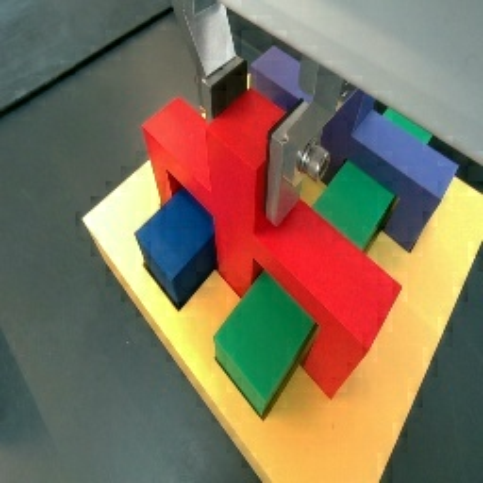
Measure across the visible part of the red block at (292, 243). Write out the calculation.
True size ≈ 15.4 cm
Edges: (176, 99), (371, 342)
Apparent size = √((371 − 176)² + (342 − 99)²) = 312 px
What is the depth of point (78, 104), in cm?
36.6
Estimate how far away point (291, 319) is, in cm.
16.1
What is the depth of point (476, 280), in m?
0.261
